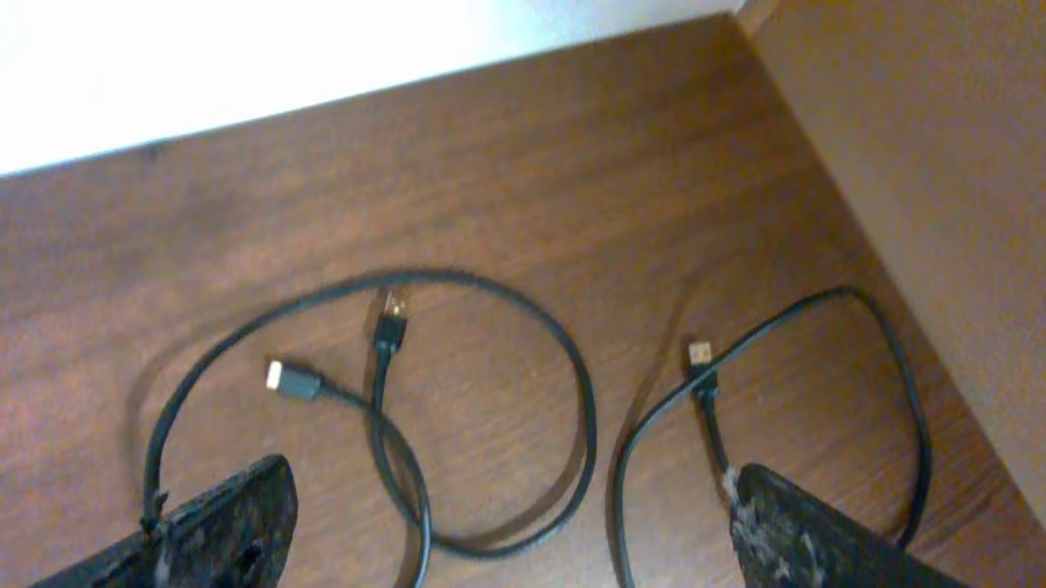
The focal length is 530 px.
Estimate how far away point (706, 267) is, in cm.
36.1
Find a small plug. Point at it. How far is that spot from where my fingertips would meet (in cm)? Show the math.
Where the fingertips would meet: at (517, 488), depth ≈ 9.5 cm
Small plug: at (291, 381), depth ≈ 27.2 cm
Ahead = object depth - fingertip depth = 27.2 - 9.5 = 17.7 cm
Right of the fingertips ≈ -11.6 cm
Down from the fingertips ≈ 1.1 cm
Straight-line distance = √(ahead² + right² + down²) = √(17.7² + (-11.6)² + 1.1²) = 21.2 cm
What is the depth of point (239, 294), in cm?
28.8
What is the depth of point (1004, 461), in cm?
36.8
